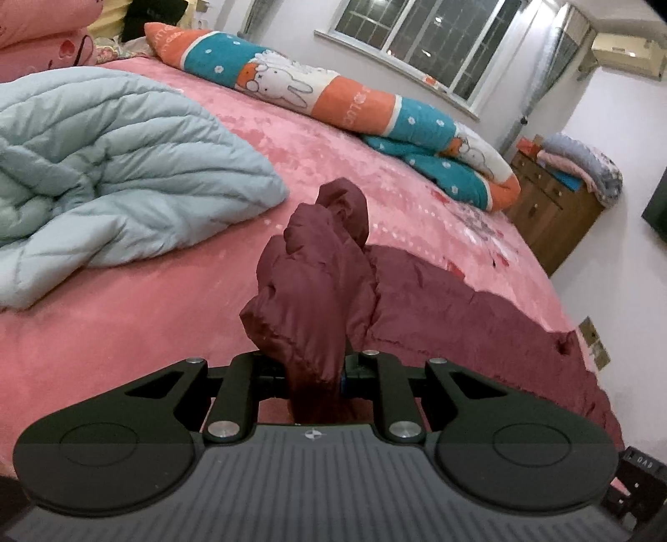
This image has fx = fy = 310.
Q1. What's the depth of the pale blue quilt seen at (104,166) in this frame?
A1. 22.6cm

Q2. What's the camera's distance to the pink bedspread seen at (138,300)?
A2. 21.8cm

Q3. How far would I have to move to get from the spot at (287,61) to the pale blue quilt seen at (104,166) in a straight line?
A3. 80.7cm

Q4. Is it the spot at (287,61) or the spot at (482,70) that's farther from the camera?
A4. the spot at (482,70)

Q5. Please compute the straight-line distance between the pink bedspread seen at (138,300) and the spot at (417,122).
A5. 85.5cm

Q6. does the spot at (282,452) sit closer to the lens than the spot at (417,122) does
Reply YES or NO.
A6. YES

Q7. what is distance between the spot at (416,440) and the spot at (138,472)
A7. 5.7cm

